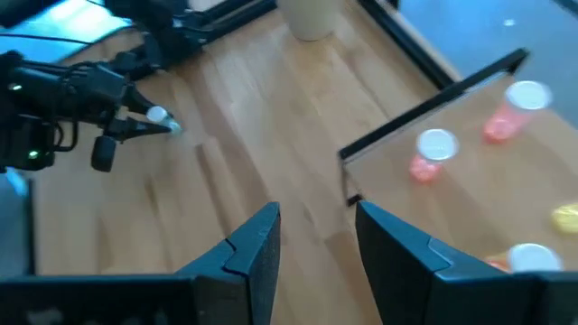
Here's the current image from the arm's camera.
[request] Please provide the x, y, z coordinates, in inches, of the pink bottle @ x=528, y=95 in a frame centered at the closed fingertips of the gripper and aligned with the camera (x right, y up, z backward).
[reply] (6.6, 2.8, -4.4)
